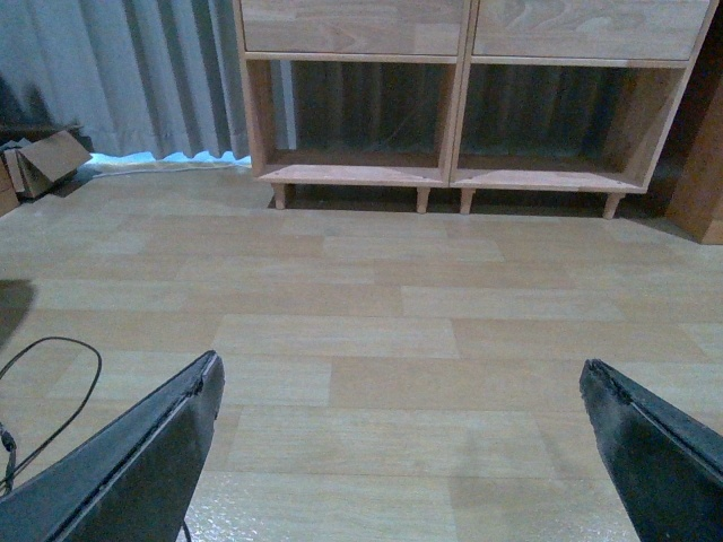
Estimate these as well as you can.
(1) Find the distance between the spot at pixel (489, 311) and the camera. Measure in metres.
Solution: 0.998
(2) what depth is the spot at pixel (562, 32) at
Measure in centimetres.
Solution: 116.7
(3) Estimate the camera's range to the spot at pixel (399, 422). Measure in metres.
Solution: 0.736
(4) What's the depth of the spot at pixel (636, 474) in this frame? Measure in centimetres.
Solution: 8.4
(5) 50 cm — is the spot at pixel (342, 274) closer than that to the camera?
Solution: Nope.
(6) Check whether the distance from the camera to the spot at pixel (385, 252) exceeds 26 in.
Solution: Yep.
